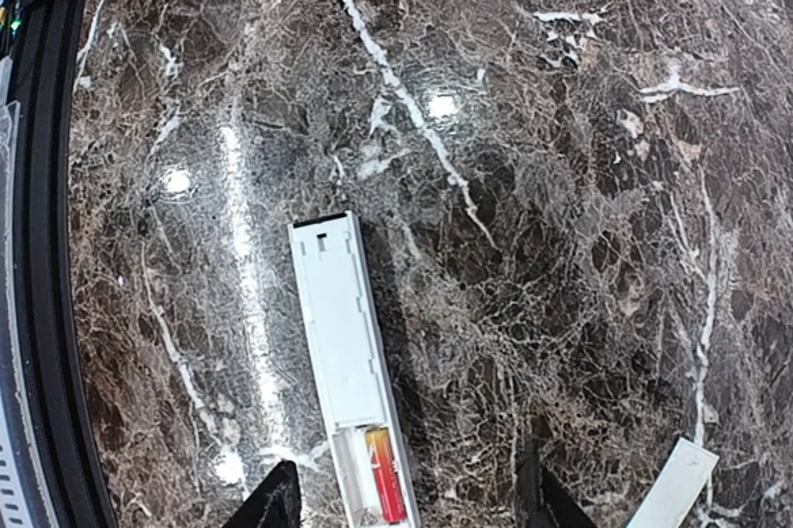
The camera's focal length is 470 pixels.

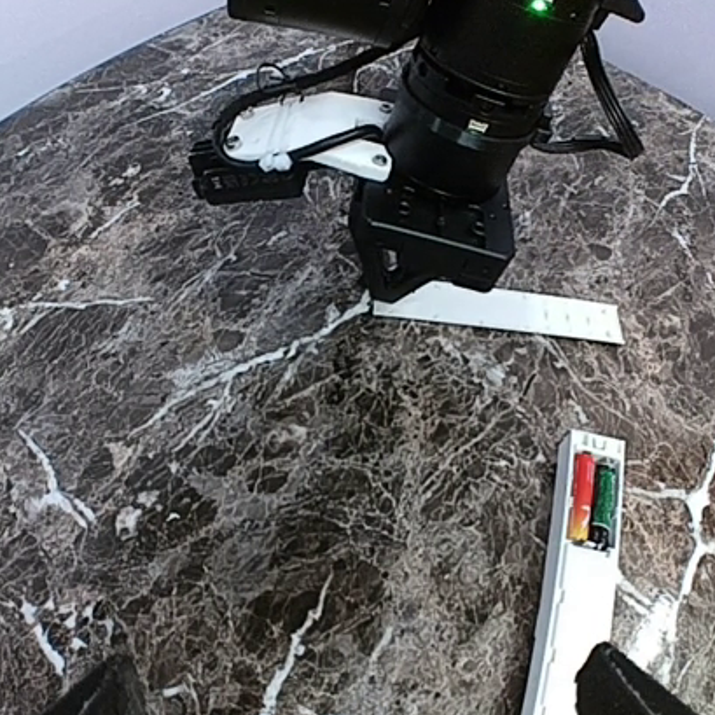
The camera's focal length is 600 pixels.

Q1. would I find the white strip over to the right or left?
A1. right

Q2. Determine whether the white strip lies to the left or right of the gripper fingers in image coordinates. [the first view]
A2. right

